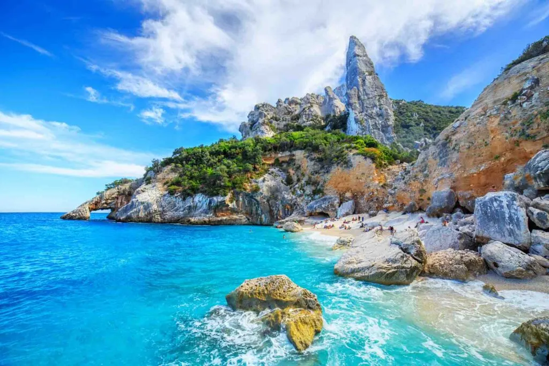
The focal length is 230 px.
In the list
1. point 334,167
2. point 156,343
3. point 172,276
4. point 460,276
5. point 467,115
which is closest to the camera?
point 156,343

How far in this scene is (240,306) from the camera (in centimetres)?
768

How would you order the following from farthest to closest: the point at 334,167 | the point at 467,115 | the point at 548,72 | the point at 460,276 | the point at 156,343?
the point at 334,167 > the point at 467,115 > the point at 548,72 > the point at 460,276 > the point at 156,343

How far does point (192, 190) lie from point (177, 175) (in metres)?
6.52

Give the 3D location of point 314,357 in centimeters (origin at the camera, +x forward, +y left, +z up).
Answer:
(567, -99, -429)

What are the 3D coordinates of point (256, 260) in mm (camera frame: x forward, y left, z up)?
(15352, 1194, -5114)

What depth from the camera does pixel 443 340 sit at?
6.30m

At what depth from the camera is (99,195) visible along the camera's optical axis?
48250mm

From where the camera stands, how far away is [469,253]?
10.9 m

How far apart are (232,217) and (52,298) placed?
97.5ft

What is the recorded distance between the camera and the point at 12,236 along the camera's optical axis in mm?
27031

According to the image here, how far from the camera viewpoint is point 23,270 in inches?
522

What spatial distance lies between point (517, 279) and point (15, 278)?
2348cm

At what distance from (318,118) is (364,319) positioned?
67390mm

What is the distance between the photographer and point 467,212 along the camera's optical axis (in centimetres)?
2005

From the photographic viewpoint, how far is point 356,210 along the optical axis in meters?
34.7

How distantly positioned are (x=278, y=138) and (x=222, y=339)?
47994mm

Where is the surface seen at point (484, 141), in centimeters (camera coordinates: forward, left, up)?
(1967, -1792, 354)

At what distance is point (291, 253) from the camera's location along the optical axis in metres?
17.2

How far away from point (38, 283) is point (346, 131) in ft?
203

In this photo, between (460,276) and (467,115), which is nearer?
(460,276)

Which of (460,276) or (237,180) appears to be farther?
(237,180)

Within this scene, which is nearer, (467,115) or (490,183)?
(490,183)
